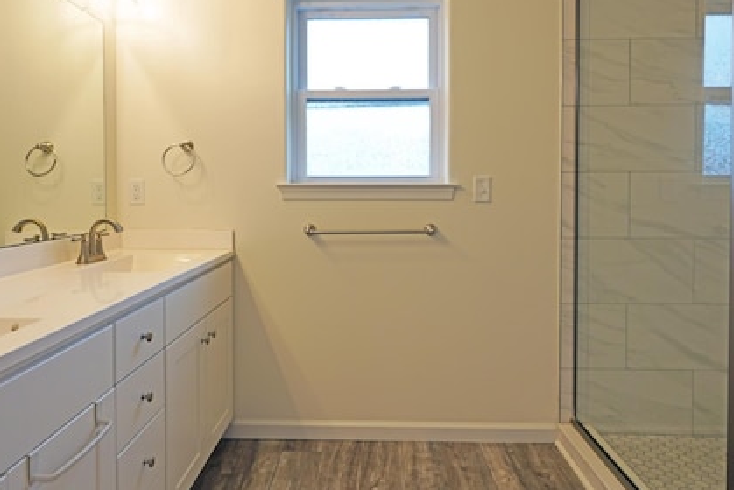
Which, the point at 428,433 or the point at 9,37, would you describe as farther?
the point at 428,433

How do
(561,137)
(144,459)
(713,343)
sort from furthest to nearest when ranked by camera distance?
(561,137) > (713,343) > (144,459)

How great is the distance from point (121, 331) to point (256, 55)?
1.34m

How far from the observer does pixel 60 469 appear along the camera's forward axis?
983mm

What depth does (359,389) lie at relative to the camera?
224 centimetres

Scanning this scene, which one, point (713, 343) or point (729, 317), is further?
point (713, 343)

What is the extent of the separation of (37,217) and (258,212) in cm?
82

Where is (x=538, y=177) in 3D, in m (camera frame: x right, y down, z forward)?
(0.74, -0.30, 2.13)

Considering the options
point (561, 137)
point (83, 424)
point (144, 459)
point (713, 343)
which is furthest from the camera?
point (561, 137)

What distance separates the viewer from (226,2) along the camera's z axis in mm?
2025

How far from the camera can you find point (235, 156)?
2.12m

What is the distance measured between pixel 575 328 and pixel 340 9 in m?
1.76

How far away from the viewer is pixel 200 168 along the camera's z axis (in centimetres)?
213

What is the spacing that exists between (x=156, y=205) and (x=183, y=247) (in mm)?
223

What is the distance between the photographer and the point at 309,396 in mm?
2246

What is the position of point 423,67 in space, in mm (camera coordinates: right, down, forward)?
(255, -820, 2179)

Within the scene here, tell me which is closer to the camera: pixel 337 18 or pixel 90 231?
pixel 90 231

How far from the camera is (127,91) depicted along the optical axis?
2.08 metres

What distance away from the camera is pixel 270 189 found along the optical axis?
213 cm

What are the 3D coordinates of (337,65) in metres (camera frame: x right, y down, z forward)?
(-0.14, -0.84, 2.19)

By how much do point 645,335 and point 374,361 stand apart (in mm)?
1133

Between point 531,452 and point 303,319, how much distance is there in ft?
3.66

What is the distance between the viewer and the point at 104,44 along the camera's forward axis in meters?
1.98
